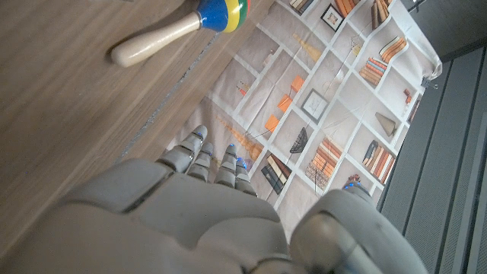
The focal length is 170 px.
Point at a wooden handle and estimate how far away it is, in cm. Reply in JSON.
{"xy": [135, 49], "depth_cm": 15.2}
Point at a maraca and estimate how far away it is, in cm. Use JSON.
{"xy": [218, 15], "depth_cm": 20.1}
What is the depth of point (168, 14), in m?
0.18
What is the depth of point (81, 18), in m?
0.11
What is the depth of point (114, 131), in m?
0.22
